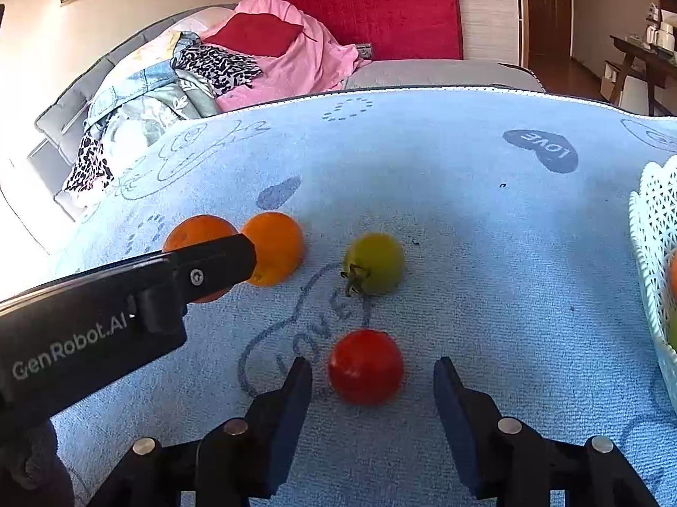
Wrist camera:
<question>Hey, how wide's the green fruit at [374, 262] (centimeters)? Digits only.</question>
<answer>3</answer>
<question>need width of the red tomato at [366, 361]
Use centimeters. Digits only.</question>
<answer>3</answer>
<question>Estimate the true distance between the green fruit at [374, 262] and the red tomato at [366, 361]. Use centimeters. Digits only.</question>
<answer>5</answer>
<question>From this vantage point, how far off is the red tomato at [366, 361] (centimeters)? Digits only.</question>
<answer>11</answer>
<question>Along the viewing direction, how far away is the green fruit at [374, 262] (centimeters)? Digits only.</question>
<answer>14</answer>
